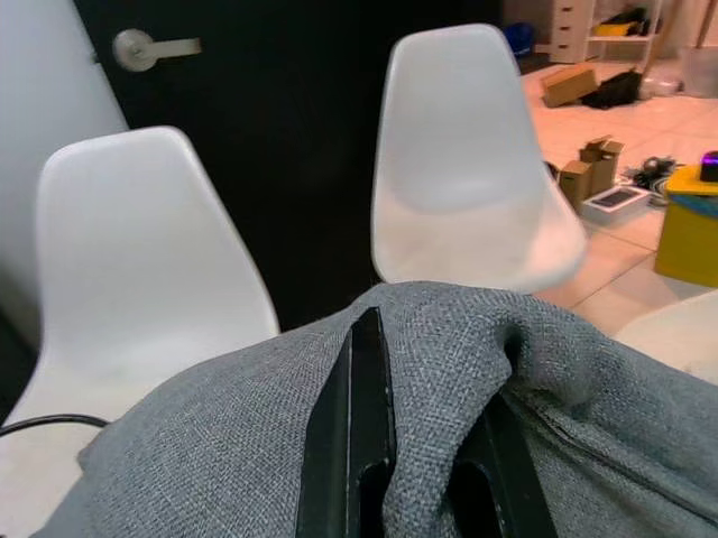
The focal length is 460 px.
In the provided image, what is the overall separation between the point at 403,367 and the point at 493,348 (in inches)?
0.64

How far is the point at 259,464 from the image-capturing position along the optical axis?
95 mm

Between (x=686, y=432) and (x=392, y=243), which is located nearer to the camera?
(x=686, y=432)

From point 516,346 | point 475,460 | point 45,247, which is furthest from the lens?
point 45,247

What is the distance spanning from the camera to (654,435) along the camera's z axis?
0.320ft

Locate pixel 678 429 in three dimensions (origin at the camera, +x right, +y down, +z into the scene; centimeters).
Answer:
(6.9, 3.6, 9.9)

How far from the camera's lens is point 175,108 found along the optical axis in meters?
0.886

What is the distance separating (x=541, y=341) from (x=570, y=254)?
83.1cm

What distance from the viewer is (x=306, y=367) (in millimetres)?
117

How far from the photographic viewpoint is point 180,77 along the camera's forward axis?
2.850 ft

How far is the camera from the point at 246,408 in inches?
4.35

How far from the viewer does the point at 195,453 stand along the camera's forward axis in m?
0.103

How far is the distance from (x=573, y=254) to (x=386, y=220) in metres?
0.363

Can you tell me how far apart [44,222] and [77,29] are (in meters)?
0.342

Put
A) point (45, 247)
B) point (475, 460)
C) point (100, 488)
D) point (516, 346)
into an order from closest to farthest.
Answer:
point (475, 460)
point (516, 346)
point (100, 488)
point (45, 247)

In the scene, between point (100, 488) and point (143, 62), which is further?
point (143, 62)

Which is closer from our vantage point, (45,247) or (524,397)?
(524,397)

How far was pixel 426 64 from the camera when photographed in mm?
976

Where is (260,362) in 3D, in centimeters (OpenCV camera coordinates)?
(-2.7, 2.8, 12.9)

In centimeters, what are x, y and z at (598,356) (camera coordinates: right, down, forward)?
(5.1, 2.0, 9.7)

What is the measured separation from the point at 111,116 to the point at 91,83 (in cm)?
6.1

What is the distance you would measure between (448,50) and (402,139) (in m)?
0.212

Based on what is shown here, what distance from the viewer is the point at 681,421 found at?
3.94 inches
